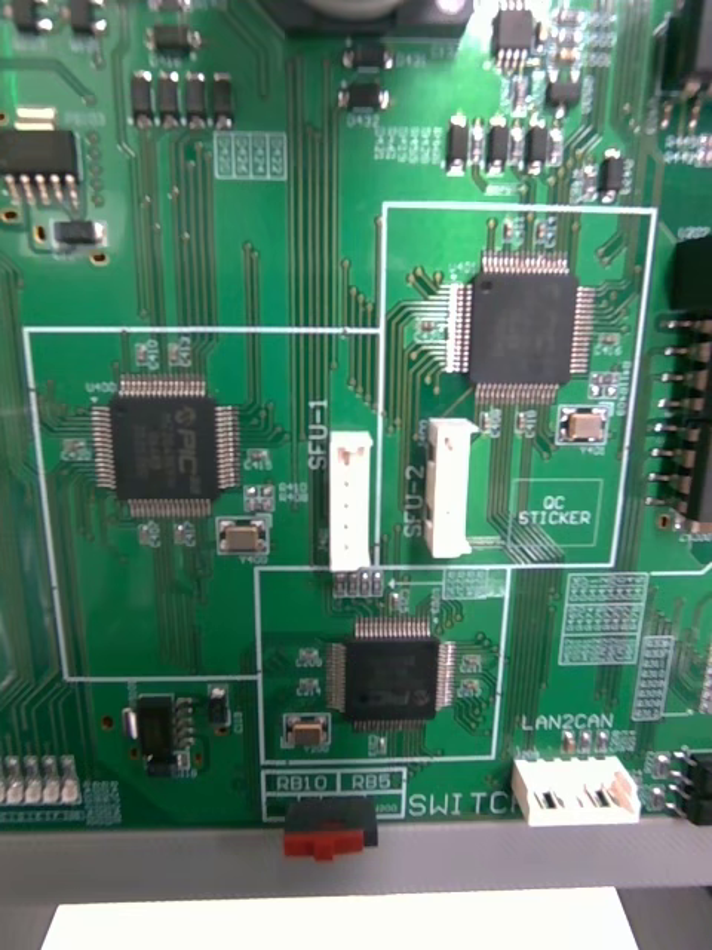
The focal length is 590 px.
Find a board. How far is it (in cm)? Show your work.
Position in the image: (186, 423)
Endpoints: (355, 797), (356, 30)
Span in the image = sqrt((356 - 355)**2 + (797 - 30)**2) = 767 px
Real span ~ 7.6 cm
Distance from the camera = focal length * real span / span in the image = 590 * 7.6 / 767 = 5.8 cm
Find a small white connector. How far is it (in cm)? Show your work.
Position in the image: (559, 793)
Endpoints: (514, 794), (637, 790)
Span in the image = sqrt((637 - 514)**2 + (794 - 790)**2) = 123 px
Real span ~ 1.3 cm
Distance from the camera = focal length * real span / span in the image = 590 * 1.3 / 123 = 6.2 cm
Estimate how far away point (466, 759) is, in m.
0.065
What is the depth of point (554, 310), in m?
0.053
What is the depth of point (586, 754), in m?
0.066
